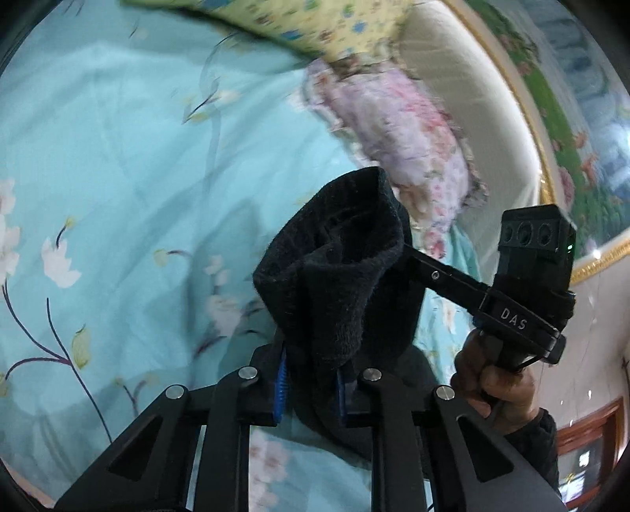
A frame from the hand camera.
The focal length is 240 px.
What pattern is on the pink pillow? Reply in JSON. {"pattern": "floral"}
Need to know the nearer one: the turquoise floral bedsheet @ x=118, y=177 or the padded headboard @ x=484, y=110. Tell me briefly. The turquoise floral bedsheet, I think.
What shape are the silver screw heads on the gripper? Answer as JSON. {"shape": "round"}
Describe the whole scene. A black gripper holds up a dark piece of fabric over a bed, while a hand grips another black device marked DAS on the right. The bed has light blue bedding and pillows against a pale headboard. A gold-framed picture hangs on the wall behind it.
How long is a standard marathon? A standard marathon is about 42.2 kilometres, or 26.2 miles, long.
